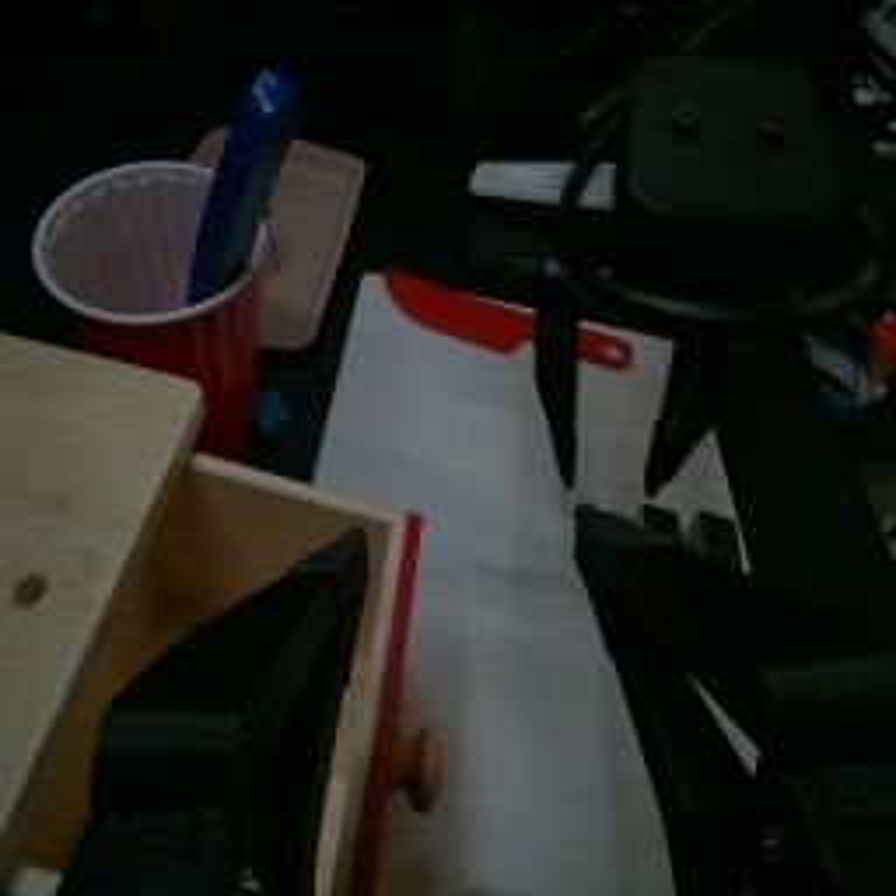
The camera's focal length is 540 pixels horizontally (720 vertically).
What's the distance from my viewpoint to the white cutting board at [488, 600]? Report lengths in inches. Use a full sentence. -> The estimated depth of the white cutting board at [488, 600] from the camera is 11.4 inches.
How far away does the blue knife at [250, 180] sit from the point where this was shot? Report lengths in inches. Use a full sentence. -> The estimated depth of the blue knife at [250, 180] from the camera is 7.8 inches.
Do you know how wide the blue knife at [250, 180] is? Report lengths in inches. Use a full sentence. -> The blue knife at [250, 180] is roughly 0.8 inches across.
